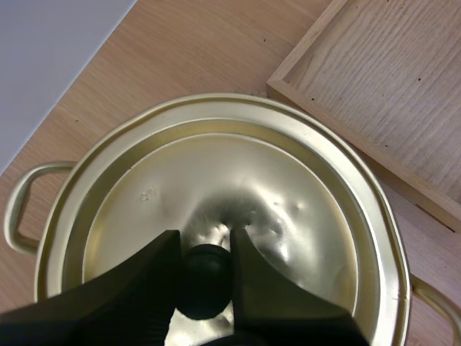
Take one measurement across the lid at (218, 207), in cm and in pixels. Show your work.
Physical span ≈ 15.8 cm
Endpoints: (62, 186), (397, 232)
Apparent span = sqrt((397 - 62)^2 + (232 - 186)^2) = 338 px
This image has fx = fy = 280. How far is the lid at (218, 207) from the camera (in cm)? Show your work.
Depth = focal length * physical span / apparent span = 280 * 15.8 / 338 = 13.1 cm
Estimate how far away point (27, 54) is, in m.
0.26
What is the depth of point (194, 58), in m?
0.23
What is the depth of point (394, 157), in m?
0.19
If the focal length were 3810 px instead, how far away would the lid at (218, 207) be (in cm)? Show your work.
Depth = focal length * physical span / apparent span = 3810 * 15.8 / 338 = 178.1 cm
